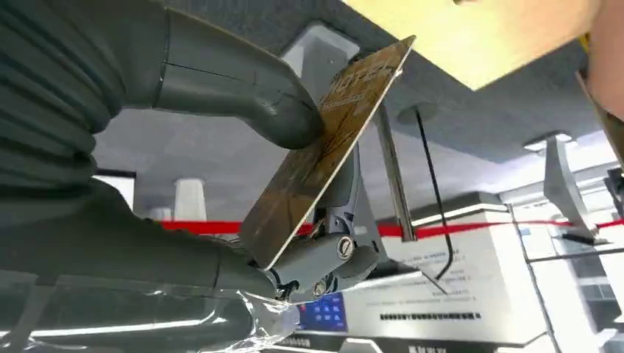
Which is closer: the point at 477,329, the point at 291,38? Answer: The point at 291,38
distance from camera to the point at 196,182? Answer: 9.3 feet
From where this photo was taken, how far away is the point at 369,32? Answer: 4.6 feet
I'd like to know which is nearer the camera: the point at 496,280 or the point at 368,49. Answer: The point at 368,49
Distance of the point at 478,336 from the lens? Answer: 13.7 feet
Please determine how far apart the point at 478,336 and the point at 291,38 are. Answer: 14.8 feet
